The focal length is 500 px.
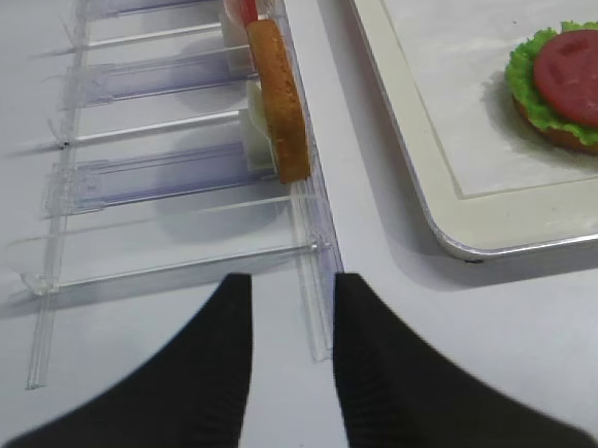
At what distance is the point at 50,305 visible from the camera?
28.9 centimetres

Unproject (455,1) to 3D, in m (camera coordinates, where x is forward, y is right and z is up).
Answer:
(0.378, 0.118, 0.169)

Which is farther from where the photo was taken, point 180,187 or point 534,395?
point 180,187

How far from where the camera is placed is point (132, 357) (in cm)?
27.6

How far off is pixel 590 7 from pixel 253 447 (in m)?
0.376

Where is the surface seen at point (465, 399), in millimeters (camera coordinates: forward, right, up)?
(70, 22, -23)

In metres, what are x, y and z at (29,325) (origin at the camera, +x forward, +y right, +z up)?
(0.285, -0.150, -0.057)

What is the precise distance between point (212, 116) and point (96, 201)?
94 millimetres

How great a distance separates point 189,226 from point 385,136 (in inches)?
5.46

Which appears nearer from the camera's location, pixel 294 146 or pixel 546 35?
pixel 294 146

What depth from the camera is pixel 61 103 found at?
35.5cm

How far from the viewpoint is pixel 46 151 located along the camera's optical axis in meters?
0.335

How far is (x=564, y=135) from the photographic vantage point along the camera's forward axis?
0.298m

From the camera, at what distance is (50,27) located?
0.388 m

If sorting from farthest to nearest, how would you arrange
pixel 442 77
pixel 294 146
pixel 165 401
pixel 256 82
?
pixel 442 77
pixel 256 82
pixel 294 146
pixel 165 401

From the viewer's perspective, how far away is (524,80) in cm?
31.2

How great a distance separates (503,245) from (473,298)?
0.034 meters

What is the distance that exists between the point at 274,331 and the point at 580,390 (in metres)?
0.158

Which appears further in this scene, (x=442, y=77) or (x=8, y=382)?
(x=442, y=77)

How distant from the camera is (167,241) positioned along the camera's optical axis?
30.2 cm

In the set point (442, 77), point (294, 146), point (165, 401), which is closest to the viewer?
point (165, 401)

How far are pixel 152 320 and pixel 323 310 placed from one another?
9.5 cm

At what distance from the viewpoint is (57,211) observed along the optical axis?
316 millimetres
